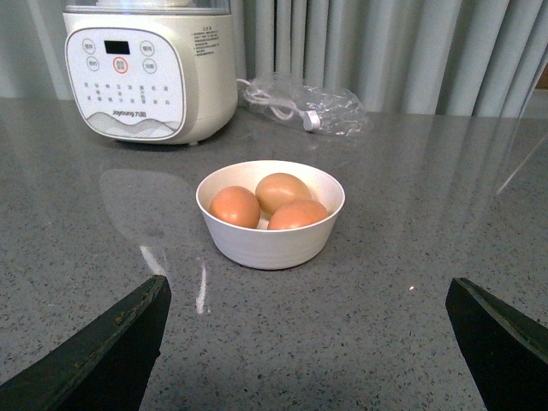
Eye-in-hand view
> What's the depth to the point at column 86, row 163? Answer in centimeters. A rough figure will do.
around 44 cm
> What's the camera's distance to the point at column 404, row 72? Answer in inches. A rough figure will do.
around 26 in
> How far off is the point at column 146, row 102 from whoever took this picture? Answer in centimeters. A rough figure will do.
around 42 cm
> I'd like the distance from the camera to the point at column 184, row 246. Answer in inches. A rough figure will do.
around 11 in
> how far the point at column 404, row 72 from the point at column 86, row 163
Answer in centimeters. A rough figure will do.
around 59 cm
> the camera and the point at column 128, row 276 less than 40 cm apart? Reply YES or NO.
YES
